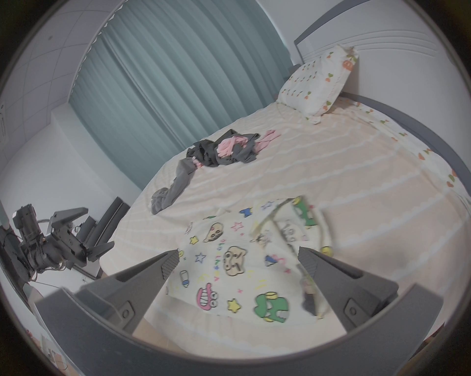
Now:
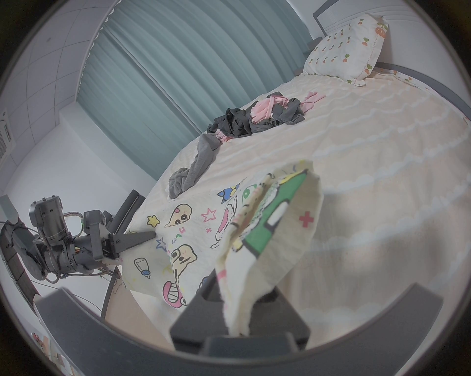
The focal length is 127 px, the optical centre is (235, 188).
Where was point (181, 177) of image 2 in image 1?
[161, 198]
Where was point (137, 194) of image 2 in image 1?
[121, 201]
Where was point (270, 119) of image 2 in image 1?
[231, 156]
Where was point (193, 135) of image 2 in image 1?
[177, 148]
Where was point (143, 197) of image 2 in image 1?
[128, 206]
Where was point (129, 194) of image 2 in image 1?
[113, 201]
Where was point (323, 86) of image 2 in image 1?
[284, 122]
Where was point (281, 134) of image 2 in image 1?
[235, 172]
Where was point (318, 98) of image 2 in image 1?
[274, 137]
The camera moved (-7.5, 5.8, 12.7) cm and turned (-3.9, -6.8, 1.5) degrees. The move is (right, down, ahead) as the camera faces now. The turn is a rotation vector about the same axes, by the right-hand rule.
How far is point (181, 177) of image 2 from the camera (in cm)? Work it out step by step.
Match in image 1: (161, 198)
Lens distortion: too large to triangulate
Estimated depth: about 47.1 cm
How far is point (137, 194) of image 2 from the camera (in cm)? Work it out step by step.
Match in image 1: (121, 201)
Lens distortion: too large to triangulate
Estimated depth: about 204.6 cm
